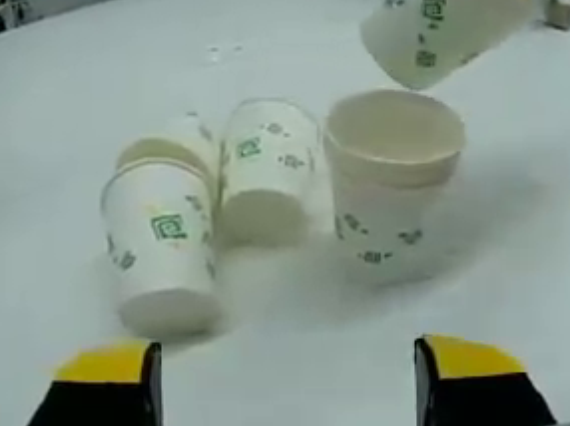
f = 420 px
A grasp on the white paper cup at 395,144 requires a jaw opening of about 2.2 inches.
